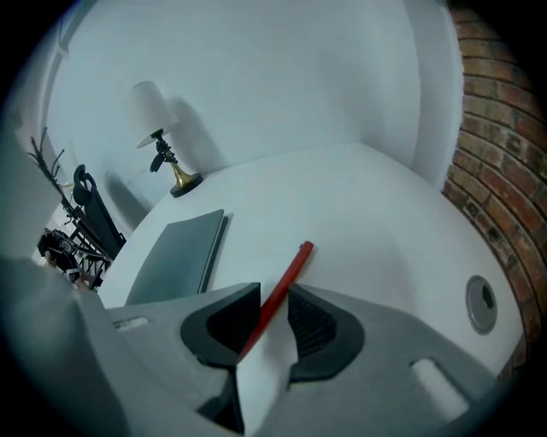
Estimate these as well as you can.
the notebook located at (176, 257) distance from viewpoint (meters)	0.17
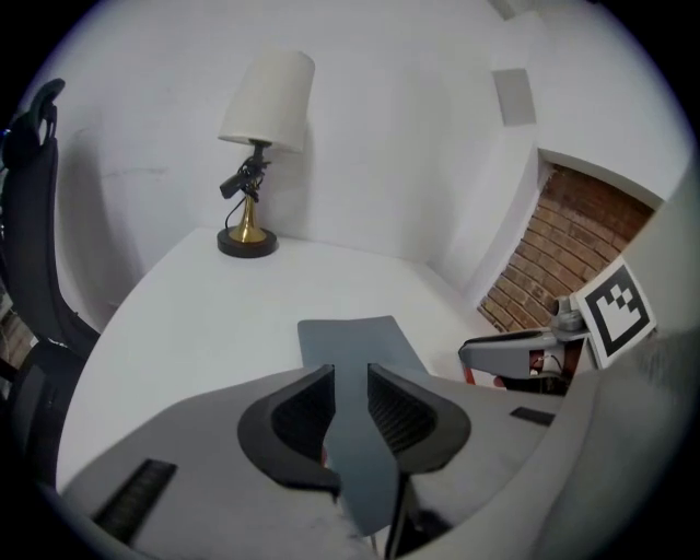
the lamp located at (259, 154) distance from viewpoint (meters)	0.24
